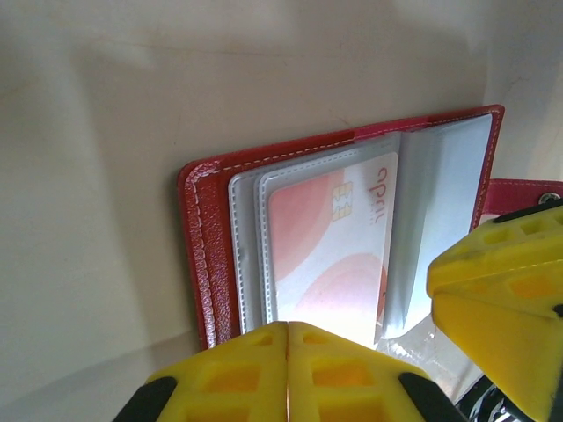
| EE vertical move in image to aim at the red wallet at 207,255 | Up |
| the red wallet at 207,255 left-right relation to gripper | Left |
